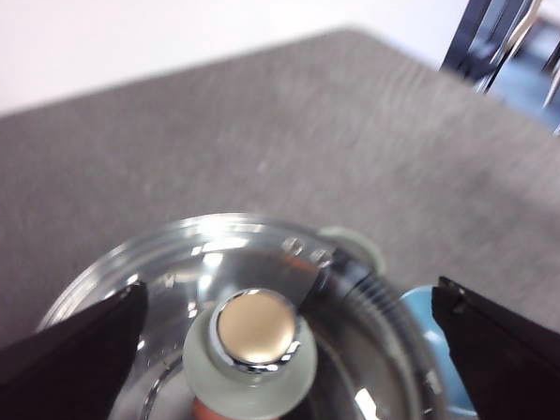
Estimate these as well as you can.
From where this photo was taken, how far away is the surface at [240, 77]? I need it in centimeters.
77.4 cm
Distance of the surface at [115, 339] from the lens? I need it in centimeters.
11.1 cm
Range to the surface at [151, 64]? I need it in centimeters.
71.1 cm
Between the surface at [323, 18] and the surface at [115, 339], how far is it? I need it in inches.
38.4 in
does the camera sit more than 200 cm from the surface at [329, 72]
No
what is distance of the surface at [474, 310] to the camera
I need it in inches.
4.2 in
